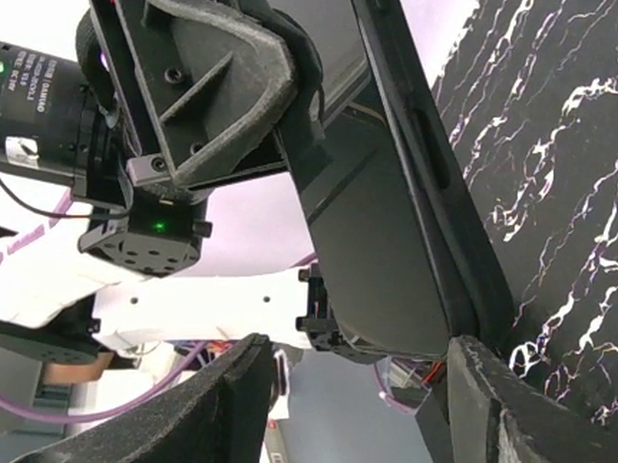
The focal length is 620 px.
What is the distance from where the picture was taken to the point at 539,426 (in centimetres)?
8.3

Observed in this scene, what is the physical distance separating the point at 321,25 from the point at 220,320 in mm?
416

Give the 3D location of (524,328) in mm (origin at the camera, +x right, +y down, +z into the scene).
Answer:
(181, 82, 501)

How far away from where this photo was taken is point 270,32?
0.186 metres

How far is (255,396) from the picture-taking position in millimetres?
129

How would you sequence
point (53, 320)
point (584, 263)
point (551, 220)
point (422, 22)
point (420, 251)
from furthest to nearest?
point (422, 22) → point (53, 320) → point (551, 220) → point (584, 263) → point (420, 251)

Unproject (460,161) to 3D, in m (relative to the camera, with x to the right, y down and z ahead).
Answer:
(0.164, -0.075, 0.658)

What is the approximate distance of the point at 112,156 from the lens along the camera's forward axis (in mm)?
337

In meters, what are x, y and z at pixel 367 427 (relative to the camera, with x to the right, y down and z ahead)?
(0.069, 0.228, 0.705)

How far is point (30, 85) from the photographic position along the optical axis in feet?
1.001

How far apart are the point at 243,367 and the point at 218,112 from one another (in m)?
0.129

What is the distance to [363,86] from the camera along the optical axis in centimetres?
15.7

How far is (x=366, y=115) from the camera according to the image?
0.159 meters

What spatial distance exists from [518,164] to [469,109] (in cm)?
12.5

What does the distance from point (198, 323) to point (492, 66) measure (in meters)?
0.395

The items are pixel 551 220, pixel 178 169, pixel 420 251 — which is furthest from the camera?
pixel 551 220

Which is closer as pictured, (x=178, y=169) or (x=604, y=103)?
(x=178, y=169)

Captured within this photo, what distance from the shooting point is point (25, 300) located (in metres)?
0.508

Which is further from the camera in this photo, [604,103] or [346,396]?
[346,396]

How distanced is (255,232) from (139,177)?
62.0 cm

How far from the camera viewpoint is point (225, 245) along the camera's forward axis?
0.866 m

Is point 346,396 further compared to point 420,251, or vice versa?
point 346,396
